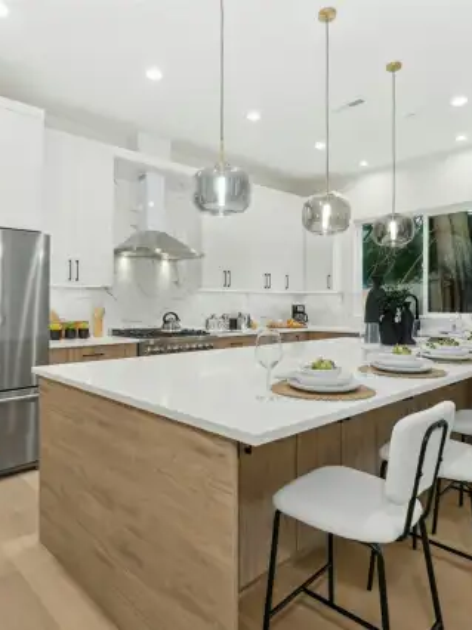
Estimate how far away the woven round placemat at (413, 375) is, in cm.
201.4
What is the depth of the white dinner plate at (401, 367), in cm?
201.8
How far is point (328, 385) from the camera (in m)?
1.58
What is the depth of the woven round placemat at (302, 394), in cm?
156.7
